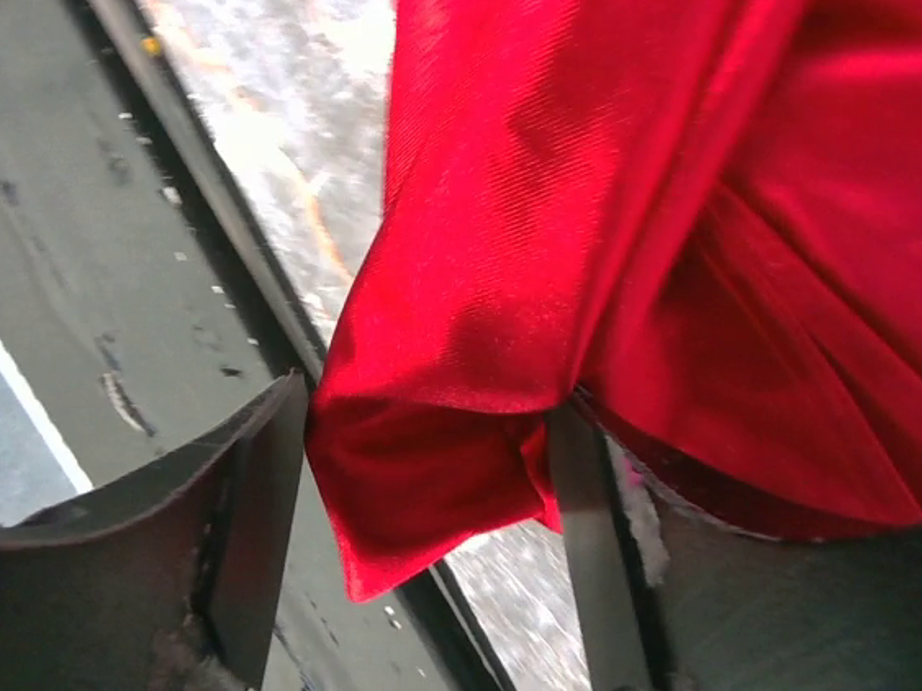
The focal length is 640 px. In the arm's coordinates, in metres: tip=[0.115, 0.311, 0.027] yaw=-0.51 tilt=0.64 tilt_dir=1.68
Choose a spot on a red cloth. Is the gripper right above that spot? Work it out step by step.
Red cloth: pixel (673, 185)
Going straight down, the gripper lands at: (424, 392)
Error right in the image ~ 0.049 m
Error up in the image ~ 0.052 m
Image right, in the arm's axes = (cos(yaw), sin(yaw)) = (cos(-0.51), sin(-0.51)) = (0.873, -0.488)
Image up, in the arm's axes = (-sin(yaw), cos(yaw)) = (0.488, 0.873)
Move = error right * image right + error up * image up = 0.049 * (0.873, -0.488) + 0.052 * (0.488, 0.873) = (0.068, 0.021) m
Goal = tip + move = (0.115, 0.311) + (0.068, 0.021) = (0.183, 0.332) m
Distance to move = sqrt(0.068**2 + 0.021**2) = 0.071 m
Lined up (within 0.02 m)? 0.071 >= 0.02, so no
